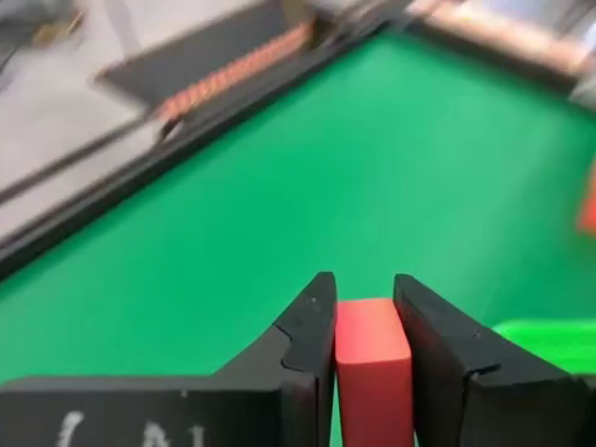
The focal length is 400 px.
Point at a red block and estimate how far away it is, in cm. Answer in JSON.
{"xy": [373, 371], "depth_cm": 7.4}
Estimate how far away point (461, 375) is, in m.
0.061
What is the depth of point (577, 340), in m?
0.250
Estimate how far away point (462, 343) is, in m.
0.067
